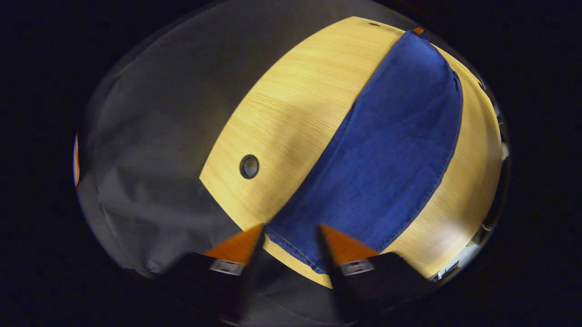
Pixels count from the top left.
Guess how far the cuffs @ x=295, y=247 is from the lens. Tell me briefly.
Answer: The depth is 20.9 centimeters.
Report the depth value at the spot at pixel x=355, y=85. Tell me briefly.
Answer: Looks like 19.7 centimeters.
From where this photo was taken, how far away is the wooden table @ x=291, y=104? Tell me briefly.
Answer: Around 24.9 centimeters.
